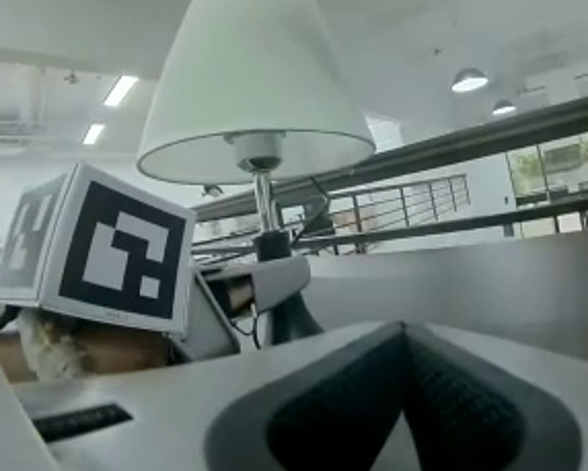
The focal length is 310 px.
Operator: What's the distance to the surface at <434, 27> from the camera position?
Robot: 3.44 m, roughly.
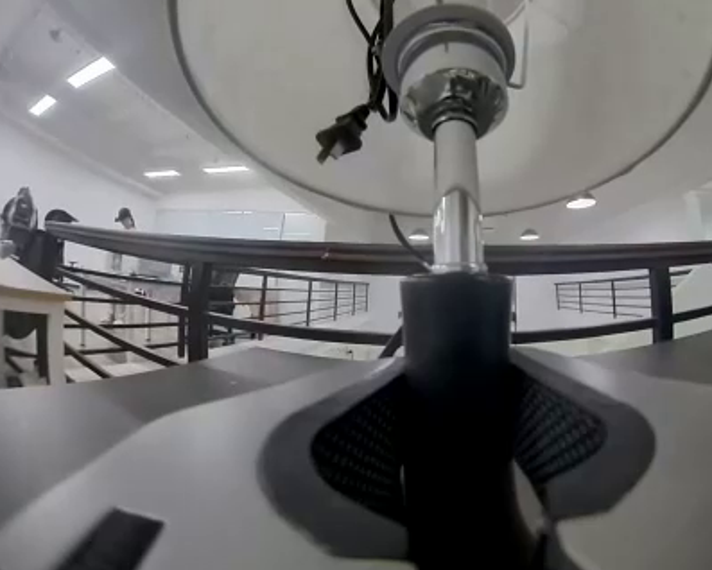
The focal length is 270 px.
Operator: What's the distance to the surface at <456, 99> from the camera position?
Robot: 0.09 m, roughly.
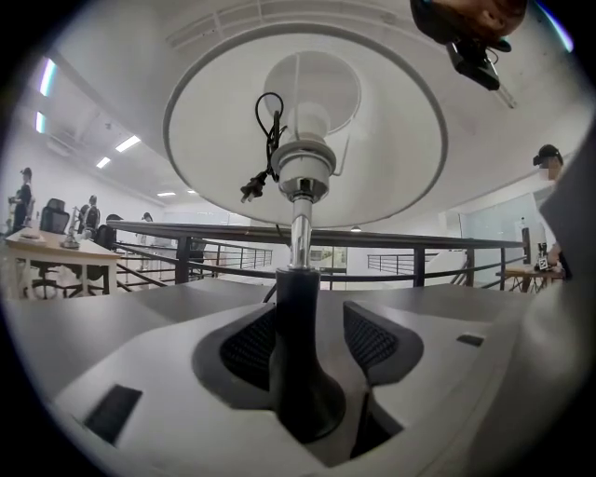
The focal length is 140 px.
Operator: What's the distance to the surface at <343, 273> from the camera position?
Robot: 5.89 m, roughly.
